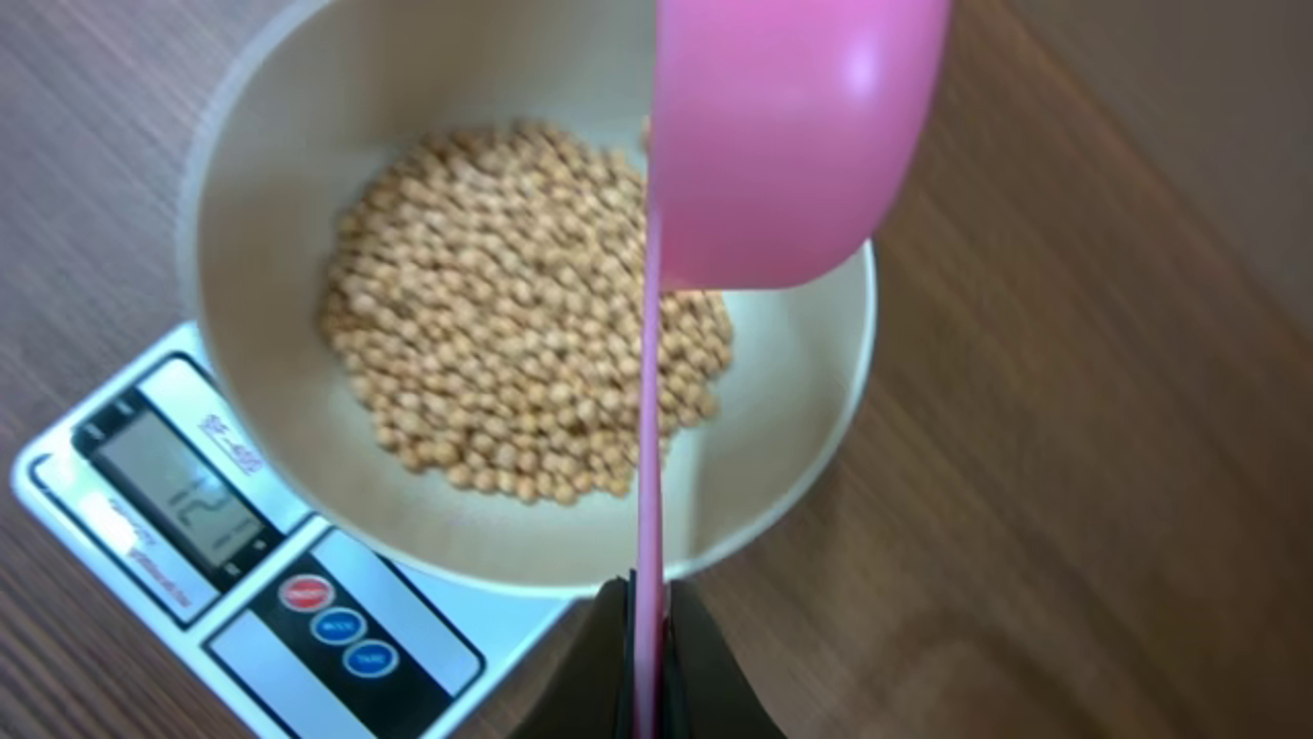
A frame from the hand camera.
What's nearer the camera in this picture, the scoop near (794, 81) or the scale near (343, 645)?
The scoop is in front.
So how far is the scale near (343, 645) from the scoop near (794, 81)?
Around 205 millimeters, point to point.
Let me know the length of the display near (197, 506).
I'd guess 51 millimeters.
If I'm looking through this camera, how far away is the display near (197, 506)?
The display near (197, 506) sits about 203 millimeters away.
